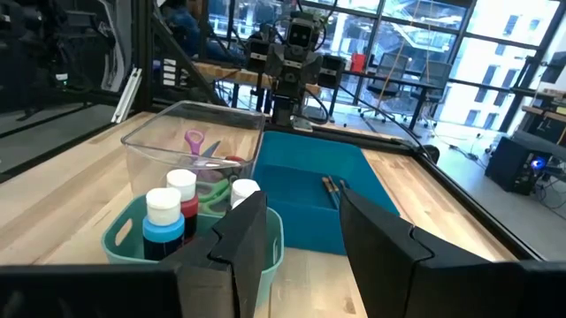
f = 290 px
(1) pixel (364, 151) further than 200 cm from cam
Write 1 for yes and 0 for no.
Solution: 0
(2) In this image, is pixel (180, 161) over 60 cm away from the camera? Write 1 for yes and 0 for no.
Solution: 0
(3) Between pixel (180, 161) and pixel (364, 151), what's the distance, in centimeters?
Solution: About 55.2 cm.
(4) How far is pixel (472, 124) from me, looking through this camera, in centimeters?
Solution: About 456.4 cm.
